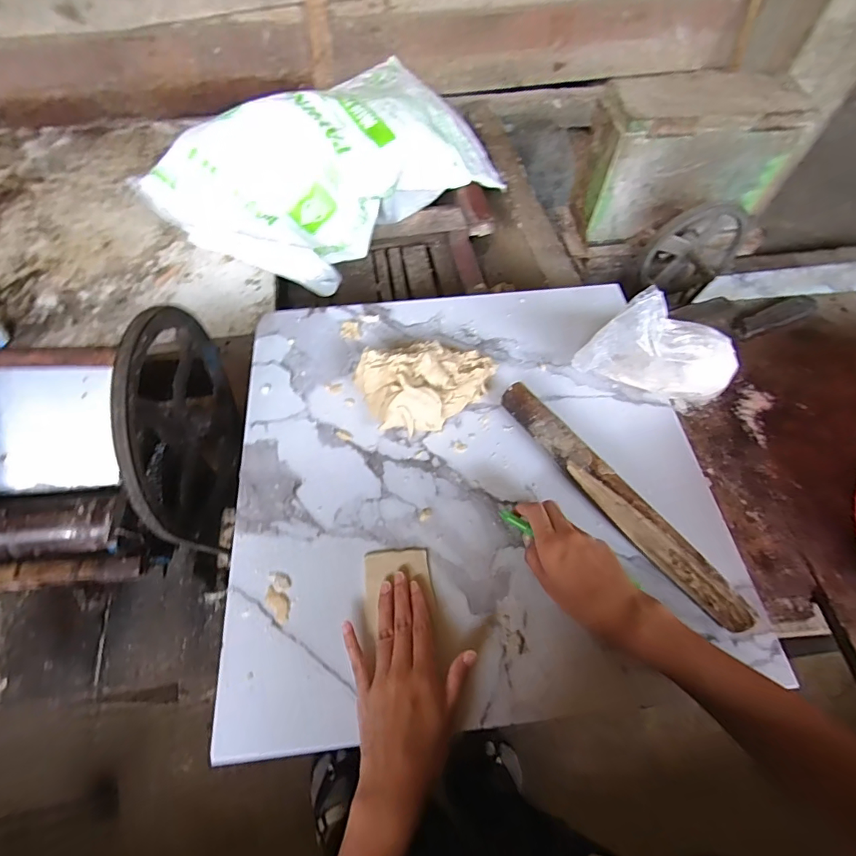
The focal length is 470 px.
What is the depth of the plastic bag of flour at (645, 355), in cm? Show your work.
Edges: (608, 322), (717, 397)
Actual size ≈ 14.7 cm
Size in the image = √((717 - 608)² + (397 - 322)²) = 132 px
Distance = focal length · actual size / size in the image = 470 · 14.7 / 132 = 52.3 cm
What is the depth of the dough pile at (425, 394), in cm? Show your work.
Edges: (356, 387), (496, 369)
Actual size ≈ 15.9 cm
Size in the image = √((496 - 356)² + (387 - 369)²) = 141 px
Distance = focal length · actual size / size in the image = 470 · 15.9 / 141 = 53.0 cm
